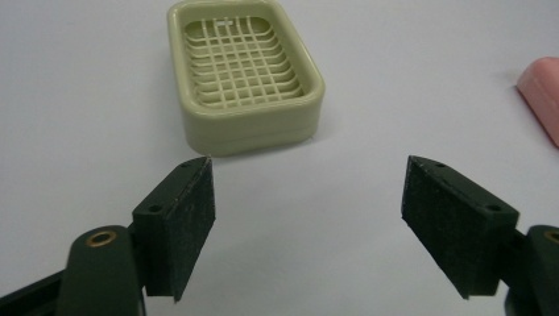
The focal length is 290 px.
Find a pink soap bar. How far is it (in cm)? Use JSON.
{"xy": [538, 82], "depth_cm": 21.5}
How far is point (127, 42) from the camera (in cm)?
22.7
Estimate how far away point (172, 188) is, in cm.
7.8
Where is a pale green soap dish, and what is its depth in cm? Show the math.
Pixel: (251, 83)
Endpoints: (177, 83), (311, 59)
Size in the image = √((311 - 177)² + (83 - 59)²) = 136 px
Real size ≈ 8.4 cm
Depth = focal length × real size / size in the image = 290 × 8.4 / 136 = 17.9 cm
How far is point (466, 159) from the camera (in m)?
0.189
